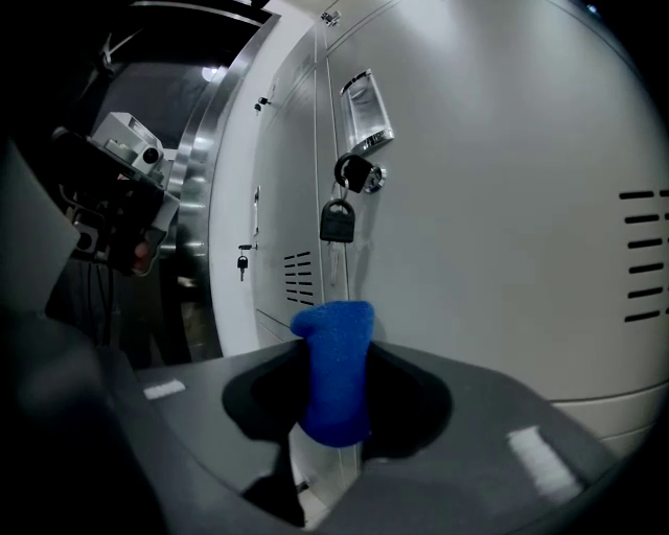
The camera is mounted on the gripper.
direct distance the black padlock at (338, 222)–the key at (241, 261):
0.290 m
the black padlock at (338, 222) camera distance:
0.092 m
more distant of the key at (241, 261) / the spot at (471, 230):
The key at (241, 261)
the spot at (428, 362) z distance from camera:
0.061 m
